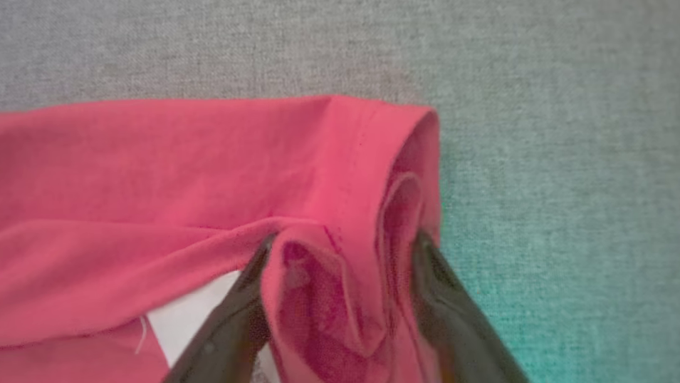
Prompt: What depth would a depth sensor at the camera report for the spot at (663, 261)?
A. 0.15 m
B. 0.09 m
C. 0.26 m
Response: B. 0.09 m

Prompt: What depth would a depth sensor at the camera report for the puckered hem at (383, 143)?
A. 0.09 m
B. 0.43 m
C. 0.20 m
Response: A. 0.09 m

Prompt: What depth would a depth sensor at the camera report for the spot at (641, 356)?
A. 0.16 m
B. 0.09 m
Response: B. 0.09 m

